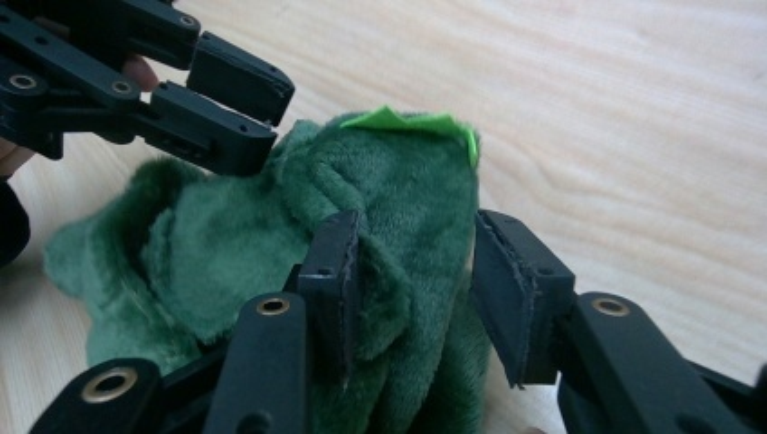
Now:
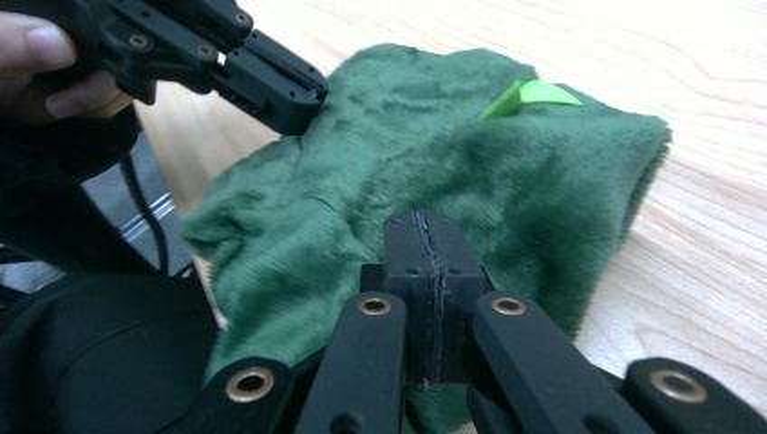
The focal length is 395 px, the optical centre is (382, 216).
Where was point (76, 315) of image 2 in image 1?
out of view
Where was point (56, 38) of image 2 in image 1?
out of view
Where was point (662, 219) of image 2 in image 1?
hidden
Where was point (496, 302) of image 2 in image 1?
on the gripper
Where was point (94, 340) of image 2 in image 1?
out of view
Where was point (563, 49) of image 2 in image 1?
hidden
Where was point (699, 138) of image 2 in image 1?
hidden
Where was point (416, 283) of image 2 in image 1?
on the gripper
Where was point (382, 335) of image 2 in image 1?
on the gripper
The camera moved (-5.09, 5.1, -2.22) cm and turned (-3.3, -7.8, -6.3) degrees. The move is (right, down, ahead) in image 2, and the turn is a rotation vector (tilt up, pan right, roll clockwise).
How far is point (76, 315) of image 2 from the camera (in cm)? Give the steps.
Same point in image 1: out of view, so can't triangulate
Estimated depth ≈ 19.2 cm
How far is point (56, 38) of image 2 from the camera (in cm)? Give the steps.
Same point in image 1: out of view, so can't triangulate
Estimated depth ≈ 15.0 cm
